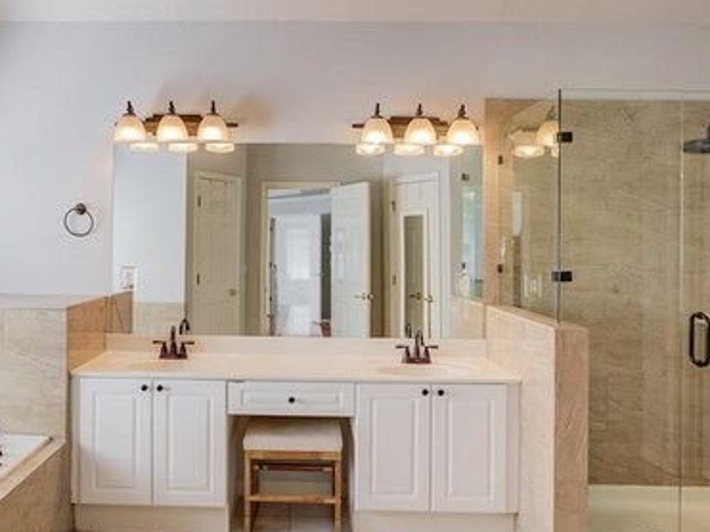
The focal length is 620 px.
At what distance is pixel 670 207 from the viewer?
3.49 m

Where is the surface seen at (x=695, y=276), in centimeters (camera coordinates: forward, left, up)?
(349, -183, -4)

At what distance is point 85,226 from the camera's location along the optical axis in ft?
11.2

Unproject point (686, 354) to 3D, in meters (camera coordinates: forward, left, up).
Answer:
(3.49, -1.76, -0.46)

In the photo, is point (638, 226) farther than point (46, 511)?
Yes

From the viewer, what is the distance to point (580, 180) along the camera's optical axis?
134 inches

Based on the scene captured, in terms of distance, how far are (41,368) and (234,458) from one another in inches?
41.6

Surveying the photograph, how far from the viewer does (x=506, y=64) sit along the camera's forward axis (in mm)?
3515

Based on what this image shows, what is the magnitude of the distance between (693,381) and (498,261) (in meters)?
1.19

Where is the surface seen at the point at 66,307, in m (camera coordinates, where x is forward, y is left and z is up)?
(2.93, 1.40, -0.20)

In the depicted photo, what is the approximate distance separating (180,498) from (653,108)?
3171mm

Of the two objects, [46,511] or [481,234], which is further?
[481,234]

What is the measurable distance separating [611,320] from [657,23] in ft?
5.58

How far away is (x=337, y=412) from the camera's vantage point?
3047mm

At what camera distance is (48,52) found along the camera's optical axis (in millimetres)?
3357

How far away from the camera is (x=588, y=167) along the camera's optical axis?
3.40m

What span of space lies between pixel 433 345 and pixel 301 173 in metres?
1.21

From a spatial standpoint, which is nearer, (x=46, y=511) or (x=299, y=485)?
(x=46, y=511)

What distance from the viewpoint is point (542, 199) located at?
3.44 meters

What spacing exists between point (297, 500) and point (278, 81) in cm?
221

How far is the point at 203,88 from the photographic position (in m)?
3.42
